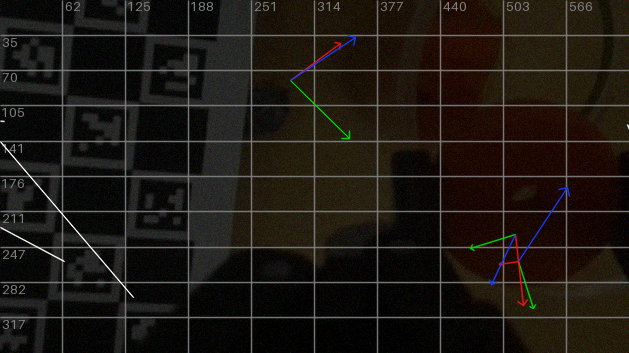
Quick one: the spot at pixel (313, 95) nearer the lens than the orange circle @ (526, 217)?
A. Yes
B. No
B
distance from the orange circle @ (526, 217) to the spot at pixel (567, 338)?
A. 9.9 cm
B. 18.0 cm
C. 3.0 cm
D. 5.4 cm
B
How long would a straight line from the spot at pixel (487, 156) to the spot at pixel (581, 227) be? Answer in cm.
2.3 cm
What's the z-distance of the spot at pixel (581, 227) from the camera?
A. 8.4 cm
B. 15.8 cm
B
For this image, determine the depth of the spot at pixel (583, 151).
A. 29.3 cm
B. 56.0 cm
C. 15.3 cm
C
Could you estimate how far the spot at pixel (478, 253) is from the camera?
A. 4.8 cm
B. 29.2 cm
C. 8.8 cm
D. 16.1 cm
D
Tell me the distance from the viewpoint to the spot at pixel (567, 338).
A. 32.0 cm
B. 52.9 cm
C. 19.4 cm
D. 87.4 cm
A
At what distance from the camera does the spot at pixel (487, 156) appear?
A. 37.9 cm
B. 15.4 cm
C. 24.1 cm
B
